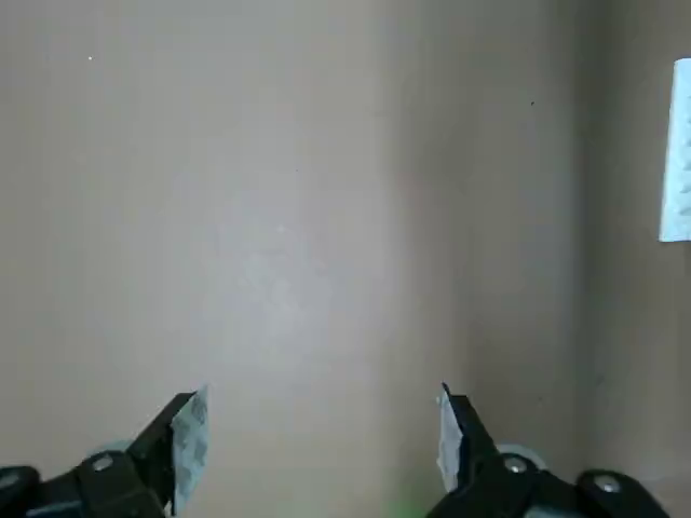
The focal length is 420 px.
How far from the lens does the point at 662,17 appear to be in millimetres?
484

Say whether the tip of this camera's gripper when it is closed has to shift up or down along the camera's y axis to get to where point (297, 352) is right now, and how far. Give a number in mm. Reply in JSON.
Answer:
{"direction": "down", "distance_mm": 72}

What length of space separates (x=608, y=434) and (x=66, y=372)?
2.601ft

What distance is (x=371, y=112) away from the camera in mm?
512

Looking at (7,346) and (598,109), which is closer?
(598,109)

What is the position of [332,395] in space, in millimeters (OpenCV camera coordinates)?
(-22, 187, 601)

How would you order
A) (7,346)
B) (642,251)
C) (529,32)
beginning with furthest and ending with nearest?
(7,346) > (642,251) > (529,32)

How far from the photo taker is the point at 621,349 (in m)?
0.577

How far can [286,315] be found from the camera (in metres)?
0.574

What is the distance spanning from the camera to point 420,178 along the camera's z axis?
0.529m

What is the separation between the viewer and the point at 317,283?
1.846ft

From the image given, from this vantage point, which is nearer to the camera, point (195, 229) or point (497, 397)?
point (195, 229)

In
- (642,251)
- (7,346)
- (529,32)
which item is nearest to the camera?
(529,32)

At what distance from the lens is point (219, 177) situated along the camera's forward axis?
0.533 m

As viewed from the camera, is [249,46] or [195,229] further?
[195,229]

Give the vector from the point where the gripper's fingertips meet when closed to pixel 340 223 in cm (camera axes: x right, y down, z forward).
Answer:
(-0.1, -10.4, 38.8)

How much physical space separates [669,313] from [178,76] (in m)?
0.711

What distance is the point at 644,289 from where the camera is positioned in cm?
55.7

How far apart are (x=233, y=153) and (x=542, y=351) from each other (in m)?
0.492

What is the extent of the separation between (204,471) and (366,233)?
1.440ft

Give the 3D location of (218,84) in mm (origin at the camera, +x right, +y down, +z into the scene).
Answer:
(-157, -220, 507)

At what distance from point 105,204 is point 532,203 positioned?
55.3 cm

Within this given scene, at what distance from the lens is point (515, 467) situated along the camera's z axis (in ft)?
0.306

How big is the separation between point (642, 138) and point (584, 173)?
0.259 feet

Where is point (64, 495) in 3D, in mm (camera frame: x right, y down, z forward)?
(-63, 51, 93)

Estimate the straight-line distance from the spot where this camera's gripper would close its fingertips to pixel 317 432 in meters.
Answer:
0.500

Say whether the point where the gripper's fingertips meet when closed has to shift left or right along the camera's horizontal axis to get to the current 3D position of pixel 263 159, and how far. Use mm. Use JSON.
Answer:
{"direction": "left", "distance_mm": 97}
